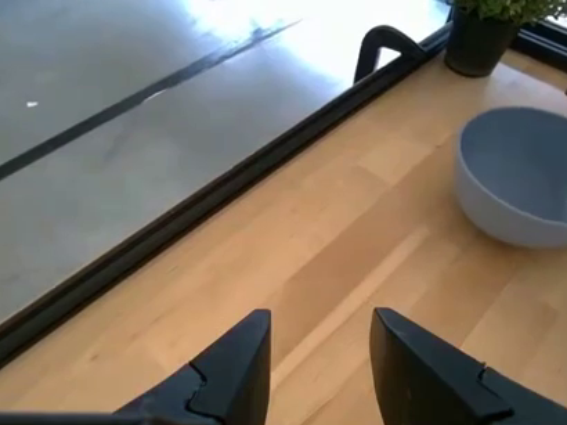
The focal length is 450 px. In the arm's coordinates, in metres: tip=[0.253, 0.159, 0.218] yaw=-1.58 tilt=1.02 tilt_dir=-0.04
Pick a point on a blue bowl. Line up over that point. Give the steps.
Blue bowl: pixel (531, 175)
Spot straight below the gripper: below the picture
Error right in the picture ~ 0.252 m
Error up in the picture ~ 0.288 m
Picture right, in the arm's axes = (cos(yaw), sin(yaw)) = (cos(-1.58), sin(-1.58)) = (-0.009, -1.000)
Picture up, in the arm's axes = (-sin(yaw), cos(yaw)) = (1.000, -0.009)
Move = error right * picture right + error up * picture up = 0.252 * (-0.009, -1.000) + 0.288 * (1.000, -0.009) = (0.286, -0.255) m
Target = tip + move = (0.253, 0.159) + (0.286, -0.255) = (0.539, -0.096) m
Distance to move = sqrt(0.286**2 + (-0.255)**2) = 0.383 m
Lined up before the move (within 0.02 m)? 0.383 >= 0.02, so no
